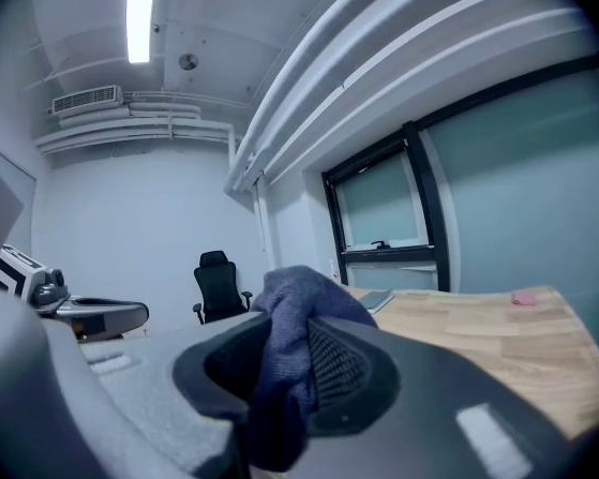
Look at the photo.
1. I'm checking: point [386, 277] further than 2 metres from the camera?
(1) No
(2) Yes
(1) No
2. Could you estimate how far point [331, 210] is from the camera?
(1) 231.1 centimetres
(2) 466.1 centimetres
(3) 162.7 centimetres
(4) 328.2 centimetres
(3) 162.7 centimetres
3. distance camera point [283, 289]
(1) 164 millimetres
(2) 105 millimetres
(2) 105 millimetres
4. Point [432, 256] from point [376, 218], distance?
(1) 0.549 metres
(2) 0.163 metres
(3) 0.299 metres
(1) 0.549 metres
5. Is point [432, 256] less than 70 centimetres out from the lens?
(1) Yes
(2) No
(2) No
